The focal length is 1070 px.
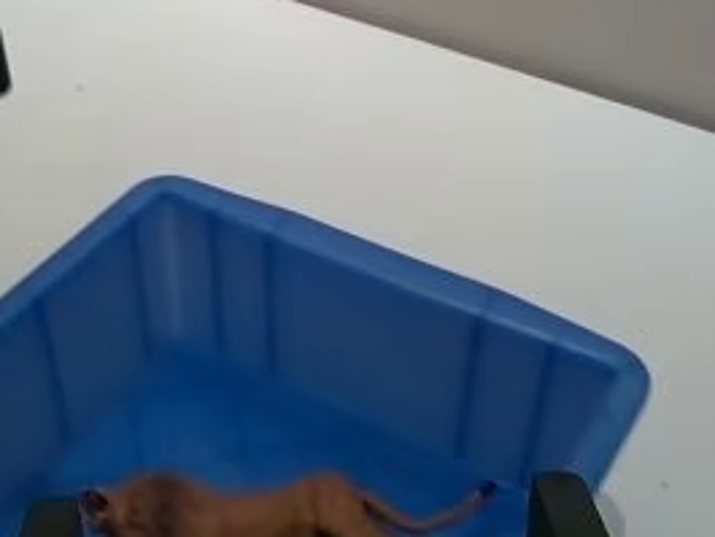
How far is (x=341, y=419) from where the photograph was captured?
0.37m

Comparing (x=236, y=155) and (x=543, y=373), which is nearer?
(x=543, y=373)

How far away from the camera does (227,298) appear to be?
37.4cm

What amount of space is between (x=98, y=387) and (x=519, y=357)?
0.474 feet

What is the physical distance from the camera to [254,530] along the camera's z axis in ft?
1.00

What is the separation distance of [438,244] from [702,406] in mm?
124

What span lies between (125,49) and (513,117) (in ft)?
0.69

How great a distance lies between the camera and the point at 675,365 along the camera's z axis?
405mm

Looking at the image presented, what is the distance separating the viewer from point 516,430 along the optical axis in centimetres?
33.9

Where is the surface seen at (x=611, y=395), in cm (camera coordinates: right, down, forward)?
(6.9, 3.5, 29.7)

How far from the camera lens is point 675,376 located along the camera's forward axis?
0.40 meters

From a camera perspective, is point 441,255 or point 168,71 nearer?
point 441,255

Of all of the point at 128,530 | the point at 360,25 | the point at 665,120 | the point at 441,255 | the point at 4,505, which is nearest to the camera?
the point at 128,530

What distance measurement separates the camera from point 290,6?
0.60 m

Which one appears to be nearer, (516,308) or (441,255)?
(516,308)

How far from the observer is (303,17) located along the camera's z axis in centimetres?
59.4

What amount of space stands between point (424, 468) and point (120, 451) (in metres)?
0.10

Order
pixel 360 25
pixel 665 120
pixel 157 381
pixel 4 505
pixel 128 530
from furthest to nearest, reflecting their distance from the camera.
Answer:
pixel 360 25
pixel 665 120
pixel 157 381
pixel 4 505
pixel 128 530

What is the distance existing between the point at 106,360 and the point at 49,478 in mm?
44

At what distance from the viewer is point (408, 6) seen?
0.58m

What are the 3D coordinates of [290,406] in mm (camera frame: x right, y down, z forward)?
(-24, 49, 377)

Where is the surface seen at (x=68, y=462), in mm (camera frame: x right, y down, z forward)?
(-98, 66, 354)

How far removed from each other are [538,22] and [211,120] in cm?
17.5
